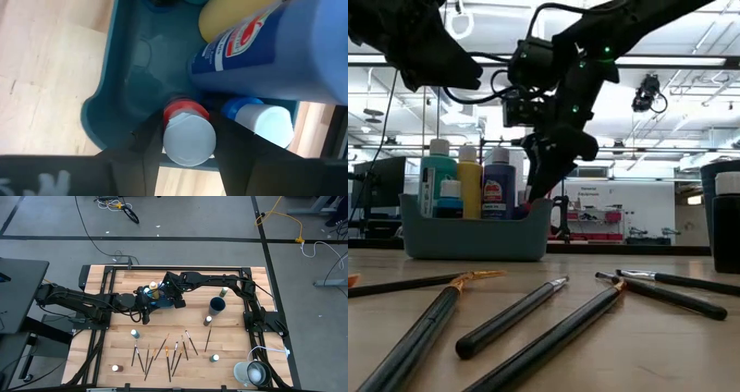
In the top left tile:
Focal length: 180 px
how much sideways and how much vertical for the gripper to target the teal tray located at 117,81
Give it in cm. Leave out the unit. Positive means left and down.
6.2, -1.3
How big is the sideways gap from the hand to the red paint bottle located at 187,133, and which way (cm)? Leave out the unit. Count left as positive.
0.3
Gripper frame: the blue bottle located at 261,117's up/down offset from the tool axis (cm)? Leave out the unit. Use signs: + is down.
-1.3
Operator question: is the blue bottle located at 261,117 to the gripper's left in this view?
No
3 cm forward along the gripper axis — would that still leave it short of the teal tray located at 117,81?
Yes
